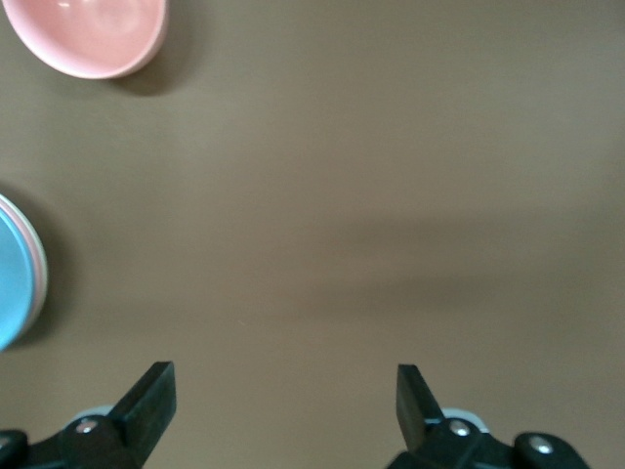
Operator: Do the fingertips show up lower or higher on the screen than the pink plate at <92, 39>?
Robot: The fingertips are lower in the camera image.
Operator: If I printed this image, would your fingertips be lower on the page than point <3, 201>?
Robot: Yes.
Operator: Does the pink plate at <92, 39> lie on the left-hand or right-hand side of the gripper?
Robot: To center on the pink plate at <92, 39>, the arm must translate left.
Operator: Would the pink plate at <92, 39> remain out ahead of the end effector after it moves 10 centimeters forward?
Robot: Yes
